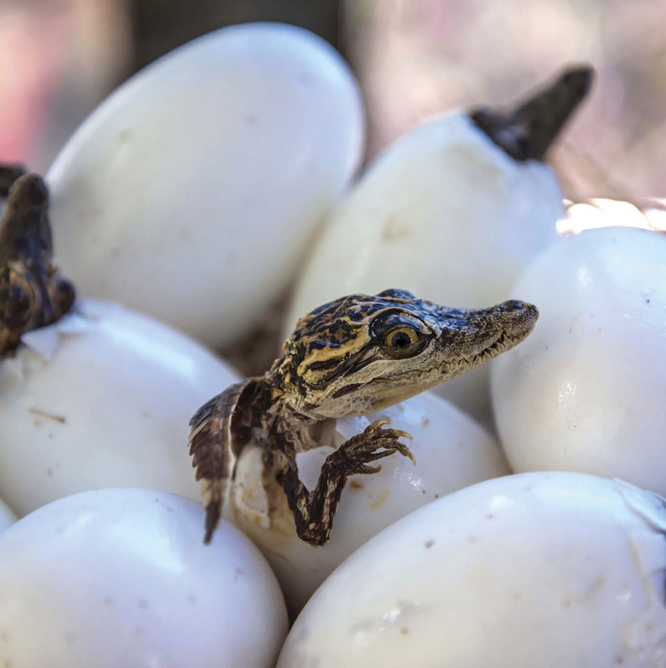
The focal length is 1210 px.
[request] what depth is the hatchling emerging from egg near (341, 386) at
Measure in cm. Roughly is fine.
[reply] ~18 cm
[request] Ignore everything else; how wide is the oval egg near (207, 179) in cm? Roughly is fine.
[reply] ~5 cm
